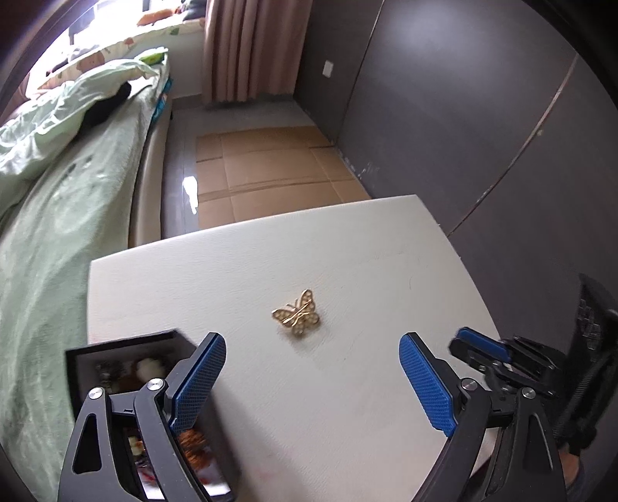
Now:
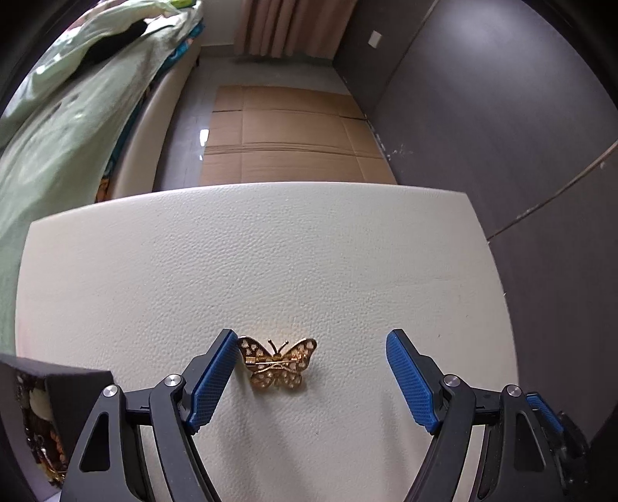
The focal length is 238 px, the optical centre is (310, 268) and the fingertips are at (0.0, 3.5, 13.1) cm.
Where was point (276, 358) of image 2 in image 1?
[296, 311]
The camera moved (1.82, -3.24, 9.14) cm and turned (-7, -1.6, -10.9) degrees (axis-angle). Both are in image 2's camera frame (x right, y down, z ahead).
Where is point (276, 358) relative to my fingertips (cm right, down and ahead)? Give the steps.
Same point in image 1: (296, 311)
Lens distortion: small
Corrected for the turn = (296, 311) rotated by (7, 1.6, 10.9) degrees = (298, 279)
Shift in y = 279 - 358 = -79 px
Pixels from centre = 279 - 268 = 11 px
Depth = (focal length * move down - pixels from centre * move ahead) / shift = (238 * (-3.24) - 11 * 9.14) / (-79) = (-771.12 - 100.54) / (-79) = -871.66 / (-79) = 11.0 cm
Right of the camera ≈ -1.7 cm
Down from the camera ≈ 4.4 cm
From the fingertips = (right, down, depth) - fingertips = (-1.7, 4.4, 11.0) - (0.0, 3.5, 13.1) = (-1.7, 0.9, -2.1) cm
Between the fingers? yes
